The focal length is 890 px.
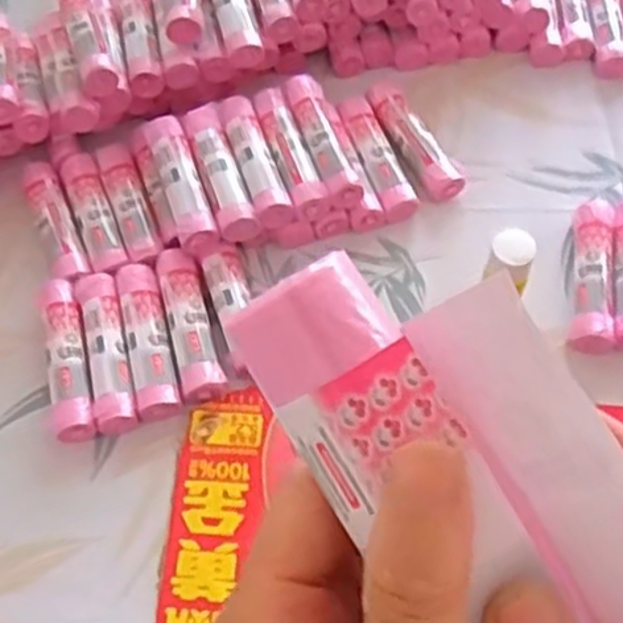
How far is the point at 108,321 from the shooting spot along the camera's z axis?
61.9 centimetres

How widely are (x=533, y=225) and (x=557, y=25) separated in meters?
0.190

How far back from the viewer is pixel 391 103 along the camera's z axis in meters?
0.721

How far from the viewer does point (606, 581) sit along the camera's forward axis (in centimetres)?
19.2

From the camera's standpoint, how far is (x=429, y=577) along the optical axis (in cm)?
17.0

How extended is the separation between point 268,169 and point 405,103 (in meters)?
0.143

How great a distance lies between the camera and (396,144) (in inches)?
27.79

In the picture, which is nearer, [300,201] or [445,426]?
[445,426]

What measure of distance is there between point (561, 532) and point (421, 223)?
501 millimetres

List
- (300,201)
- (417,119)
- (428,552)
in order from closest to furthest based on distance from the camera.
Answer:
(428,552)
(300,201)
(417,119)

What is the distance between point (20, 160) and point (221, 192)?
17.5 cm

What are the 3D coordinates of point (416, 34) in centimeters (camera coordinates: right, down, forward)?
(8.8, -23.3, 75.0)

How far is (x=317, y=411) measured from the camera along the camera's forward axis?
0.183m

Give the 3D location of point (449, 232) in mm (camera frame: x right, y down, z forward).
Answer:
(105, -60, 682)

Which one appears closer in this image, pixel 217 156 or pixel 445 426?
pixel 445 426

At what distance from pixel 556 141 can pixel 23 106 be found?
0.421 m

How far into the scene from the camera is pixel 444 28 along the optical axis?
0.747 m

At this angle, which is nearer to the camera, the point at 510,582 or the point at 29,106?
the point at 510,582

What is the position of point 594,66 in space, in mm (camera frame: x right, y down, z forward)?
(239, -207, 756)

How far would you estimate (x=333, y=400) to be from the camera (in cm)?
18.2

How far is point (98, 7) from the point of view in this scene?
0.705 meters

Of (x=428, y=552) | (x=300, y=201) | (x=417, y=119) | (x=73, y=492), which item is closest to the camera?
(x=428, y=552)

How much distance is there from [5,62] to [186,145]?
6.09 inches
